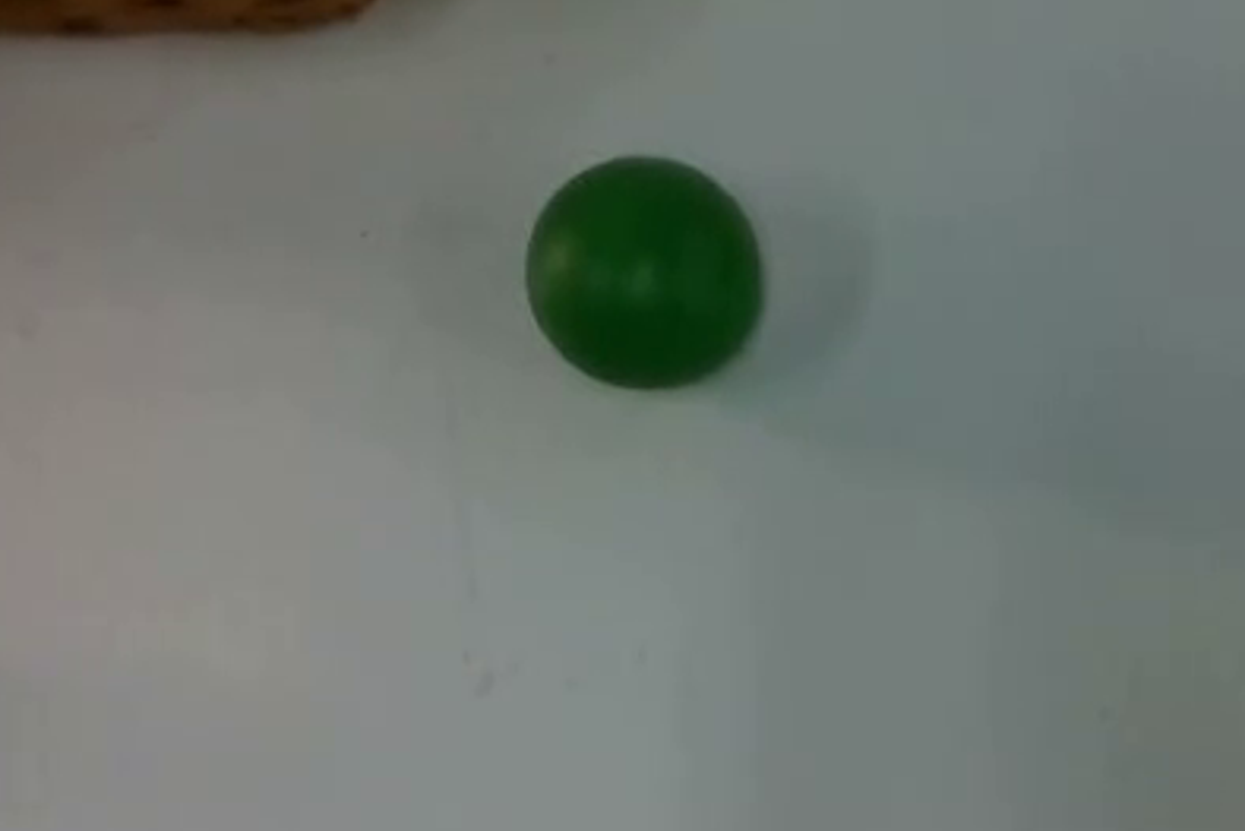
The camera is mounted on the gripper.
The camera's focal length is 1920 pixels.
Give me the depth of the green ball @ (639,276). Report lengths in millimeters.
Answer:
Approximately 358 mm.
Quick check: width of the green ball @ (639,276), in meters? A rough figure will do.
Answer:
Approximately 0.04 m.
